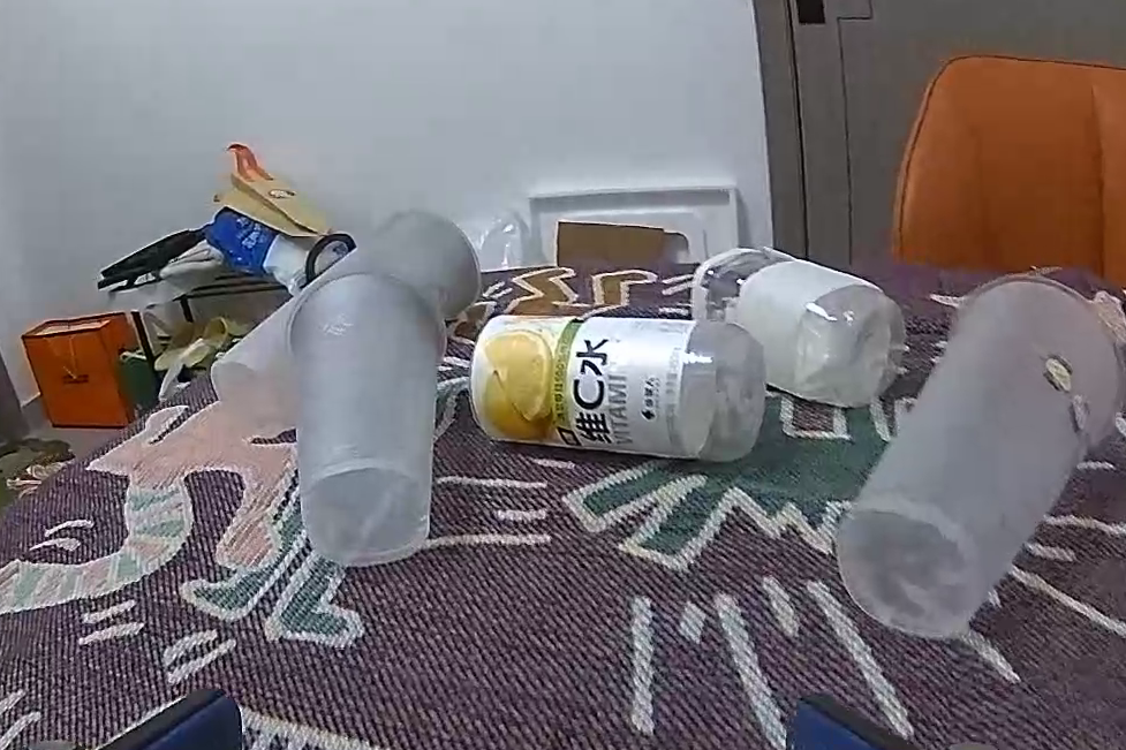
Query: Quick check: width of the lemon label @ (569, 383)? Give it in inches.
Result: Around 2.3 inches across.
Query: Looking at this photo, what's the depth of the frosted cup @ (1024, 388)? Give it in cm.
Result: About 26.8 centimeters.
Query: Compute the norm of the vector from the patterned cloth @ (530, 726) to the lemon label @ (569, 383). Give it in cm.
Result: I'd say 16.5 centimeters.
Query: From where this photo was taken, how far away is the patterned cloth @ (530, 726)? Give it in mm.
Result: The camera is 260 millimeters from the patterned cloth @ (530, 726).
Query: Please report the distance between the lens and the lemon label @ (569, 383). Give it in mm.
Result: Around 371 millimeters.
